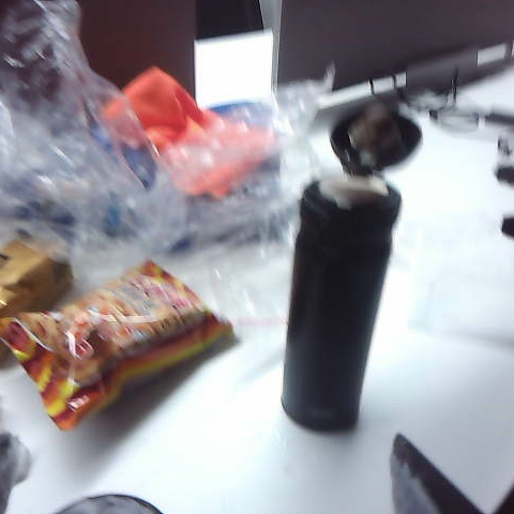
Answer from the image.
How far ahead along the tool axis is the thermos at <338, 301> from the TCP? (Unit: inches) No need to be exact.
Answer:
8
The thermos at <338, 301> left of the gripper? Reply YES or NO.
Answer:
NO
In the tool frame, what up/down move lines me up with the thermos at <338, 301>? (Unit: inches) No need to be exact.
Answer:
down by 4
